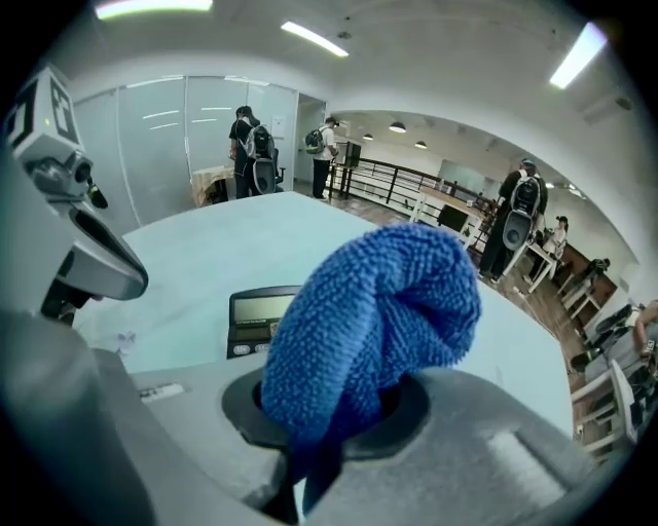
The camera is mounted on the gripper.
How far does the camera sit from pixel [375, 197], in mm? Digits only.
3476
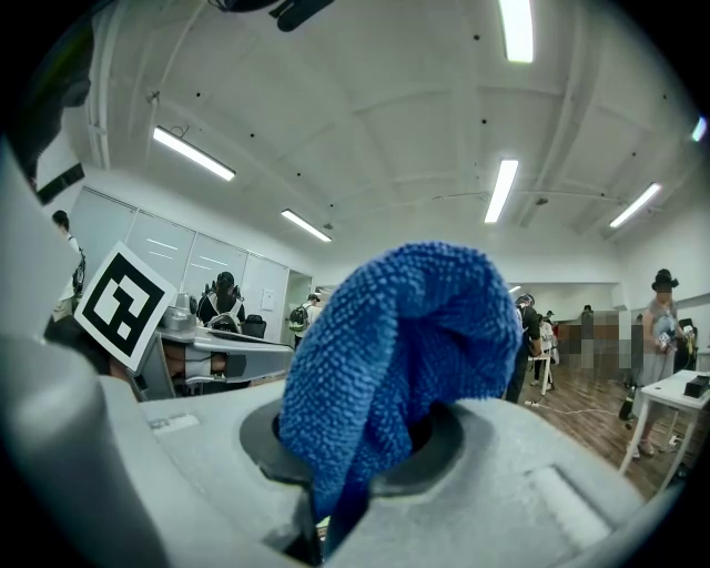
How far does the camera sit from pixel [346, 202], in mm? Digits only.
3310
